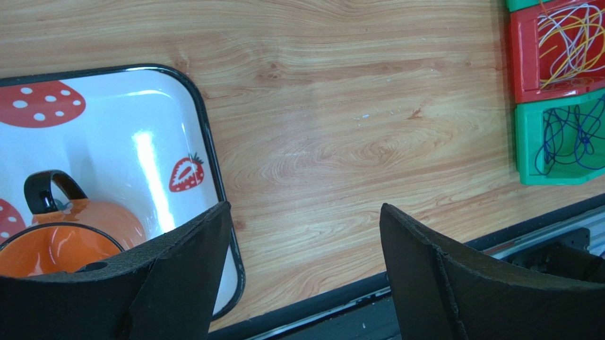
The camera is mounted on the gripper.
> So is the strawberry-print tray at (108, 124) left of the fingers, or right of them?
left
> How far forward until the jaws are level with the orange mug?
about 0.023 metres
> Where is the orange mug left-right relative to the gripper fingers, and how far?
0.162 metres to the left
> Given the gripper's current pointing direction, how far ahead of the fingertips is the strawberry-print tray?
about 0.131 metres
